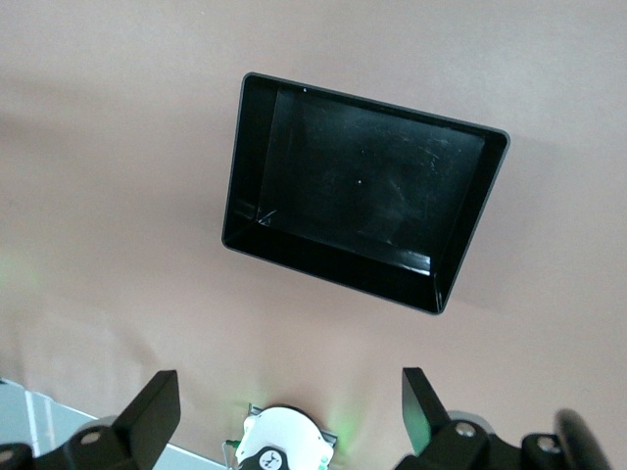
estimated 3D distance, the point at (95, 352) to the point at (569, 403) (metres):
0.945
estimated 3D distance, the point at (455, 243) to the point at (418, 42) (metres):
0.271
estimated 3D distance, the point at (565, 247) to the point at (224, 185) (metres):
0.520
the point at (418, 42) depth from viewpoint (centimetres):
49.0
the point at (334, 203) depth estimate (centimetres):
59.3
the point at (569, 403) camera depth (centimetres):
58.3
